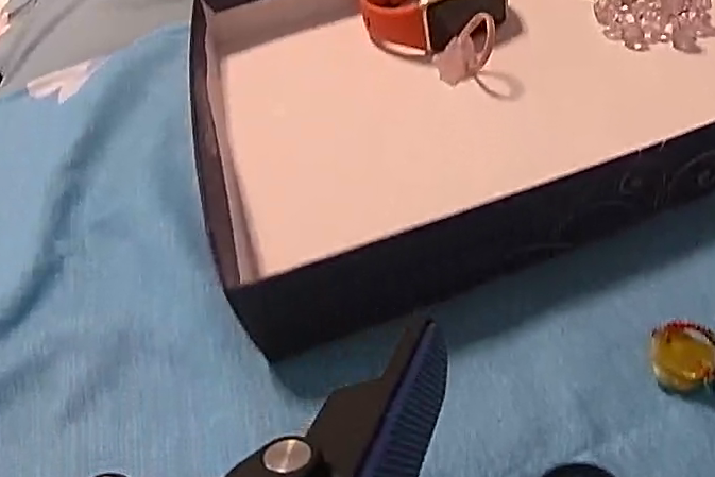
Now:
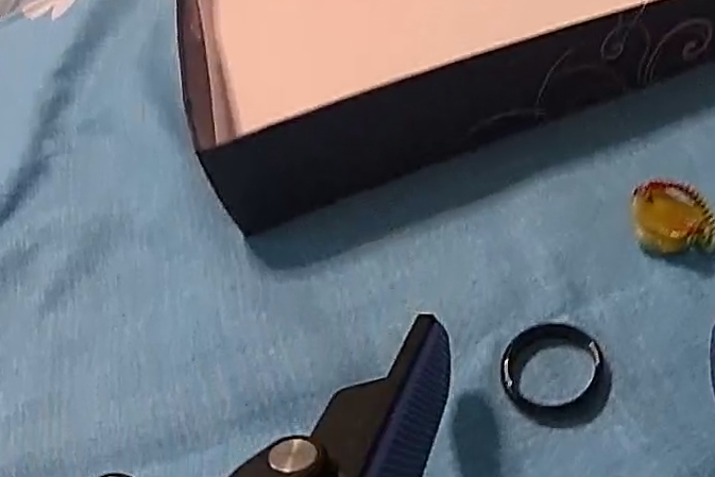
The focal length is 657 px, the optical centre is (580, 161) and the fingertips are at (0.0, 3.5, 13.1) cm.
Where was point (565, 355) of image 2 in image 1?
out of view
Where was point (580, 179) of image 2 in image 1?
[600, 315]
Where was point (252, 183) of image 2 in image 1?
[276, 315]
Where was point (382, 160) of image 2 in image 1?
[406, 296]
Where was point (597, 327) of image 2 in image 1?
[618, 464]
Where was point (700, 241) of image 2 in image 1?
out of view
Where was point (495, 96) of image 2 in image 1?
[517, 230]
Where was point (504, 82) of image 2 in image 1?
[525, 217]
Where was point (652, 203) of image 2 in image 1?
[670, 344]
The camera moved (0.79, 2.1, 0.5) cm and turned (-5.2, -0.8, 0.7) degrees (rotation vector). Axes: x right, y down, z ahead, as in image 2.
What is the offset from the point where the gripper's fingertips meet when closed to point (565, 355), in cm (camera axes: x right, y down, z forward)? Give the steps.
Match in image 1: out of view, so can't triangulate
Estimated depth ≈ 13.9 cm
Right of the camera ≈ -0.3 cm
Down from the camera ≈ 4.3 cm
From the fingertips = (right, down, depth) - fingertips = (-0.3, 4.3, 13.9) - (0.0, 3.5, 13.1) = (-0.3, 0.8, 0.8) cm
Between the fingers? maybe
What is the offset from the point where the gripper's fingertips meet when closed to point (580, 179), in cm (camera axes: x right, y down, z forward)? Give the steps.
Match in image 1: (600, 315)
Lens distortion: small
Corrected for the turn = (600, 315) rotated by (5.2, 0.8, -0.7) degrees = (610, 253)
Shift in y = 253 - 179 = 74 px
Pixels from centre = 253 - 161 = 92 px
Depth = (focal length * move down - pixels from centre * move ahead) / shift = (657 * 2.1 - 92 * 0.5) / 74 = (1379.7 - 46) / 74 = 1333.7 / 74 = 18.0 cm
Right of the camera = (x - centre x) * depth / focal length = (580 - 580) * 18.0 / 657 = 0.0 cm
Down from the camera = (y - centre y) * depth / focal length = (179 - 161) * 18.0 / 657 = 0.5 cm
From the fingertips = (right, down, depth) - fingertips = (0.0, 0.5, 18.0) - (0.0, 3.5, 13.1) = (0.0, -3.0, 4.9) cm
Between the fingers? no
